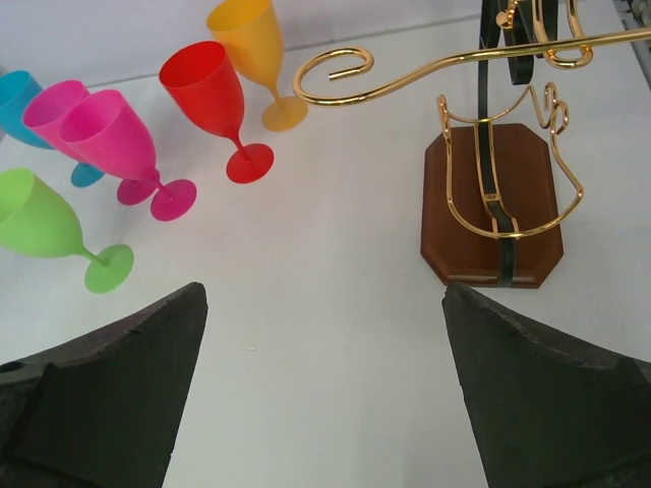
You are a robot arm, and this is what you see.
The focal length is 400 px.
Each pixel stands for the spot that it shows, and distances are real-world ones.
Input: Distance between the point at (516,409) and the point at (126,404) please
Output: 90mm
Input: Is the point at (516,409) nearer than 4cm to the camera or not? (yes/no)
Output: no
